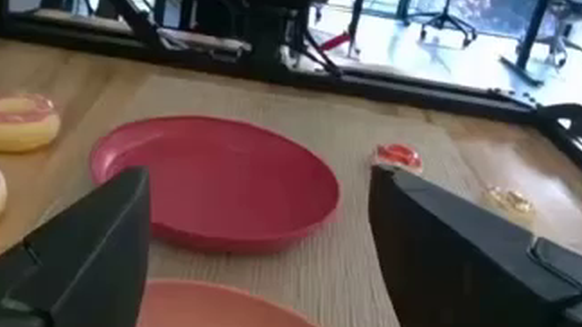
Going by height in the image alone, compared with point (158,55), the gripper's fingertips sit lower.
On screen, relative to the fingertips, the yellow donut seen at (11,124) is higher.
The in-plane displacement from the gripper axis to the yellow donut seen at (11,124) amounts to 18.2 cm to the left and 13.1 cm down.
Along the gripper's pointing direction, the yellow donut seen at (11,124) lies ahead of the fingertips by 34.7 cm.
